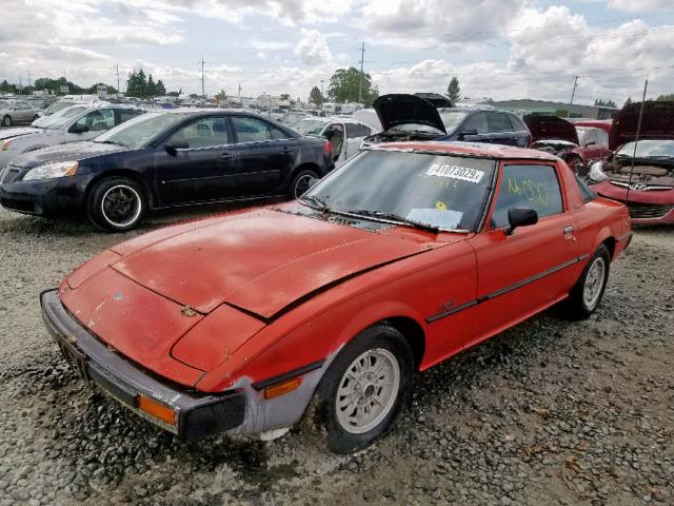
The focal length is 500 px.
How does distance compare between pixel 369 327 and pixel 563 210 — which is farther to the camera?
pixel 563 210

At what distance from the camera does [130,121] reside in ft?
22.9

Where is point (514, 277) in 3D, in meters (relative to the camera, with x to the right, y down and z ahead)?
(1.11, 0.16, 3.16)

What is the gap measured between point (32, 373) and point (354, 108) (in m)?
44.2

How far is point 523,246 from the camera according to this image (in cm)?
319

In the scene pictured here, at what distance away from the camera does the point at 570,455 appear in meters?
2.55

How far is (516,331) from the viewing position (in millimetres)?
3992

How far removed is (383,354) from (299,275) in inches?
22.6

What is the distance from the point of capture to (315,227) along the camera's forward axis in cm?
296

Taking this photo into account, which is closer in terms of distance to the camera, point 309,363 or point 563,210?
point 309,363

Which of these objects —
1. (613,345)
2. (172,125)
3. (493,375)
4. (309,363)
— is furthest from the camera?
(172,125)

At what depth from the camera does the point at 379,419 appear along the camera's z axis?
2541 mm

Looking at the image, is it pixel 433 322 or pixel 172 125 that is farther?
pixel 172 125

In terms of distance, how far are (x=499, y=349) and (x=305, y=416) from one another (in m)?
1.96

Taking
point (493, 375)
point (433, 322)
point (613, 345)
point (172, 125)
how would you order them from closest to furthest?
point (433, 322)
point (493, 375)
point (613, 345)
point (172, 125)

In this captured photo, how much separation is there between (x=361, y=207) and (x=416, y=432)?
1390mm

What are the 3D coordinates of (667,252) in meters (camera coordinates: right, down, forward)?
(4.29, -0.01, 6.55)

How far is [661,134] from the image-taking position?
30.5 feet

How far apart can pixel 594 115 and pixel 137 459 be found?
82.9 m

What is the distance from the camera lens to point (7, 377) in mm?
2918

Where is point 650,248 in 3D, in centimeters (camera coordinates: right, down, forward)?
(418, -6, 673)

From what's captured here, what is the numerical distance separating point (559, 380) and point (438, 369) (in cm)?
80

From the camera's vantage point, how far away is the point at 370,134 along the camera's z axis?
1195cm
